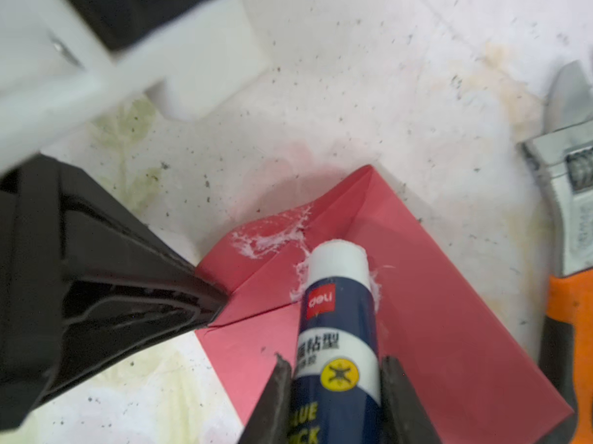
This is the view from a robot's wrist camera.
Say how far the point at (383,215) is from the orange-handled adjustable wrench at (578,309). roughly 0.087 m
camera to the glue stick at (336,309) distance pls roughly 0.100 m
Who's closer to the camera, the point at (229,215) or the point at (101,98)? the point at (101,98)
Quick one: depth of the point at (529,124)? roughly 0.137 m
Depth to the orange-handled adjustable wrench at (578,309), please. roughly 0.127 m
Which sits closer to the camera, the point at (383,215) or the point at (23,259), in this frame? the point at (23,259)
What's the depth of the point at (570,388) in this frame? roughly 0.129 m
